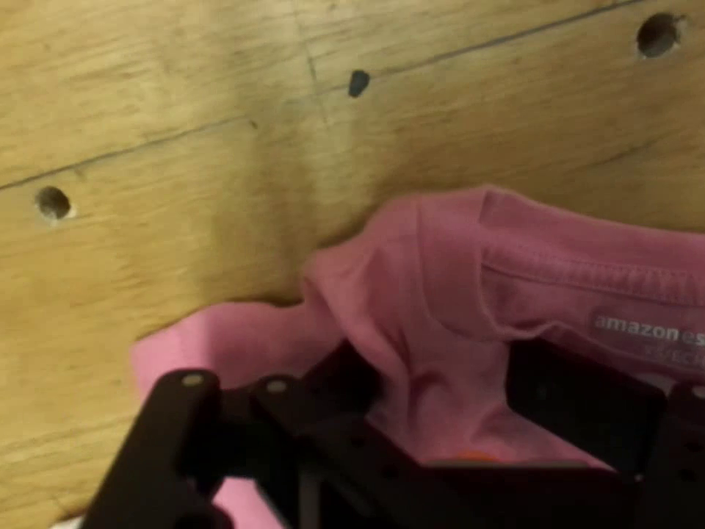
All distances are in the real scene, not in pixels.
Based on this photo, what's the distance between the spot at pixel (230, 336) and the spot at pixel (146, 275)? Roughly is fine.
It comes to 3 cm.
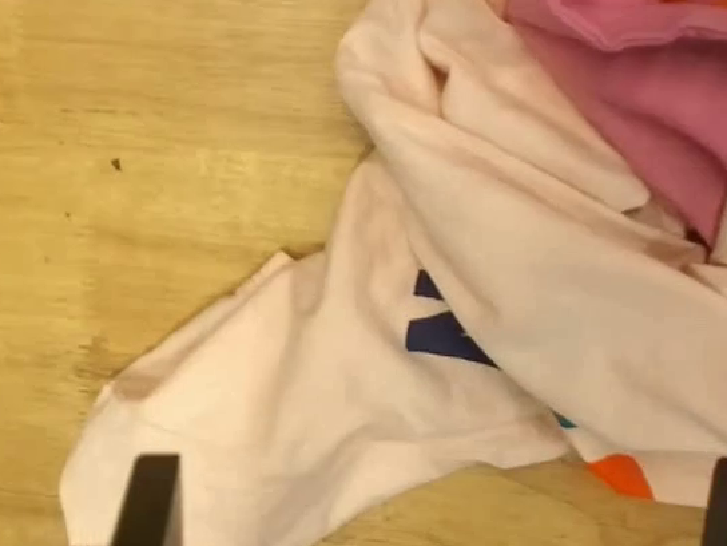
Based on this photo, what's the distance between the spot at pixel (586, 3) and the spot at pixel (131, 36)? Roughly is fine.
It comes to 16 cm.
